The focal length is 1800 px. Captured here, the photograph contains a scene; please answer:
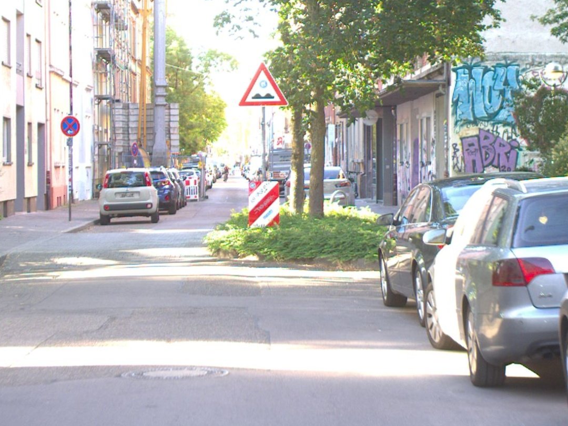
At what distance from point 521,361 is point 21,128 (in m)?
40.7

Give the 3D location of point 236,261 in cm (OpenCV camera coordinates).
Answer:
(-75, 76, 2860)

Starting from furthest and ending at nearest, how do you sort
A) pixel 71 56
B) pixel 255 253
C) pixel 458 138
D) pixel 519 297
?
pixel 71 56 > pixel 458 138 > pixel 255 253 > pixel 519 297

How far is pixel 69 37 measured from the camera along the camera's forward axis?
204 ft

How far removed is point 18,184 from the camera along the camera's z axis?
4929 cm

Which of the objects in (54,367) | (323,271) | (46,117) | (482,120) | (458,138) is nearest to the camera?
(54,367)

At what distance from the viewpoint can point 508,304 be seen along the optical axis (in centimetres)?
1205

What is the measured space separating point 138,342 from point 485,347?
410 cm

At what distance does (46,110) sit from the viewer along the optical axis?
56183 mm

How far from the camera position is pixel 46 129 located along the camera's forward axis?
5730 cm

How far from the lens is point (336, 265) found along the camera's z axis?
27871 millimetres

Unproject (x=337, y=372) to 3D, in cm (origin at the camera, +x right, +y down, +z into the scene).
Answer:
(40, 119, 1366)

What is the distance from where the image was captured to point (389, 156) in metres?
73.1

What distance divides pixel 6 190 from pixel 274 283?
80.9 feet

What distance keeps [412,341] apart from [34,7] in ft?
127

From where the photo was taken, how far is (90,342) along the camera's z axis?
1591cm

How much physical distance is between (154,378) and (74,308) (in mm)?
7242

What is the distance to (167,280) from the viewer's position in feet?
79.6

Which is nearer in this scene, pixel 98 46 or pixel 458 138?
pixel 458 138

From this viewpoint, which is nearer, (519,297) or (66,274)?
(519,297)

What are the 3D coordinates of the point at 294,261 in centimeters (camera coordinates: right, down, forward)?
(17, 76, 2838)

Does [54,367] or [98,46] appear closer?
[54,367]

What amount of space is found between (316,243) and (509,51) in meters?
19.3
